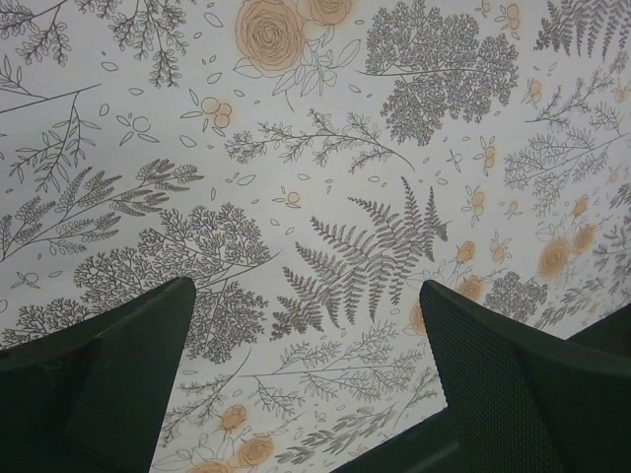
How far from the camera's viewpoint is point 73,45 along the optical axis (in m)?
0.176

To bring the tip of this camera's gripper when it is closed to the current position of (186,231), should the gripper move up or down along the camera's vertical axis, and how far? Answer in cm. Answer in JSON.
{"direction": "up", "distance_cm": 2.3}

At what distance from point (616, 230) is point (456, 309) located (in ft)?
1.294

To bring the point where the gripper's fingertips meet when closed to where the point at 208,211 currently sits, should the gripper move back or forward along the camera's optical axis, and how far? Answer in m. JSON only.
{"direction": "forward", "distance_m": 0.074}

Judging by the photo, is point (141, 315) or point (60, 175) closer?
point (141, 315)

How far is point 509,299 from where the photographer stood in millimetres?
355

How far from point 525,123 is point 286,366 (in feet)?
0.856

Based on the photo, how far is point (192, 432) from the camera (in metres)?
0.262

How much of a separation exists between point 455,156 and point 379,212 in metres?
0.074

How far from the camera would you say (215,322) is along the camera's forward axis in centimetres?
24.5

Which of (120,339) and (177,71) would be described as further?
(177,71)

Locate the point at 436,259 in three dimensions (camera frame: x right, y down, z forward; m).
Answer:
(0.101, 0.015, 0.305)

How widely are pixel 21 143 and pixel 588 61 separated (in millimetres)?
396

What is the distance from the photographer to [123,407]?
3.76 inches

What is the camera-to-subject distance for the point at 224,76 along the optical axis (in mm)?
206

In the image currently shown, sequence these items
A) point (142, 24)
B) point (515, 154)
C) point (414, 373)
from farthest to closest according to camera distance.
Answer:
point (414, 373) → point (515, 154) → point (142, 24)

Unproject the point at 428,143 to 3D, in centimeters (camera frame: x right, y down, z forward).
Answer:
(8.4, -6.8, 27.0)

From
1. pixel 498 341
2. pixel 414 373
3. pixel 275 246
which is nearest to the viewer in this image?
pixel 498 341

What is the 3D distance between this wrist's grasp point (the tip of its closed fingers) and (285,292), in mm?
112

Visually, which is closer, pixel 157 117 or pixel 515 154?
pixel 157 117

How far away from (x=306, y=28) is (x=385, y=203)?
121mm

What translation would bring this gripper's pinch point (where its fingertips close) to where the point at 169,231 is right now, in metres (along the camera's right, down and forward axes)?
(-0.077, -0.023, 0.069)

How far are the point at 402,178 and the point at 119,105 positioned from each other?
7.08 inches

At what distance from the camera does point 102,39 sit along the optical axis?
180 mm

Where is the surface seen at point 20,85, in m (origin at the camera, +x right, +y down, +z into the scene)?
(-0.130, -0.070, 0.173)

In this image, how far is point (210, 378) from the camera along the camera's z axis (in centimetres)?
25.6

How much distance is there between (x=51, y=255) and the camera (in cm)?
19.8
